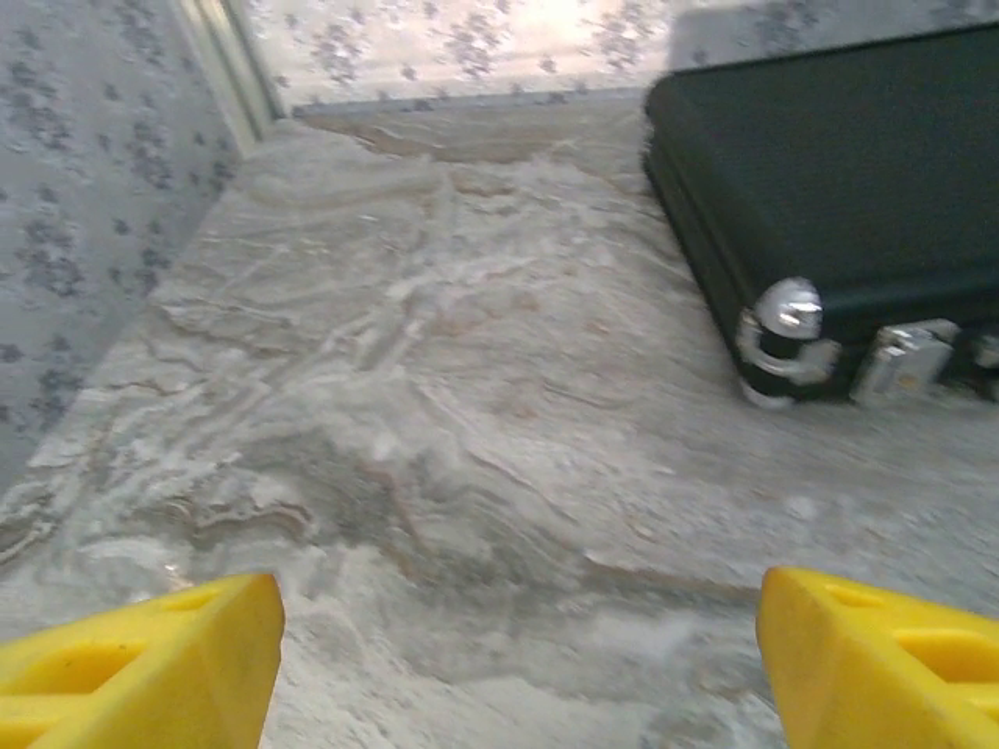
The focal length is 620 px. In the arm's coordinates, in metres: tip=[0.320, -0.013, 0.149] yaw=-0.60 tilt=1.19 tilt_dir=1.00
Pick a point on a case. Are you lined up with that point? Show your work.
Case: pixel (843, 188)
Going straight down, the gripper lands: below the picture
Offset right in the picture ≈ 0.134 m
Offset up in the picture ≈ 0.194 m
Picture right, in the arm's axes = (cos(yaw), sin(yaw)) = (cos(-0.60), sin(-0.60)) = (0.825, -0.565)
Picture up, in the arm's axes = (-sin(yaw), cos(yaw)) = (0.565, 0.825)
Move = offset right · picture right + offset up · picture up = 0.134 · (0.825, -0.565) + 0.194 · (0.565, 0.825) = (0.220, 0.084) m
Target = tip + move = (0.320, -0.013) + (0.220, 0.084) = (0.540, 0.071) m
Length of the move = √(0.220² + 0.084²) = 0.235 m
Lined up (within 0.02 m)? 0.235 ≥ 0.02, so no
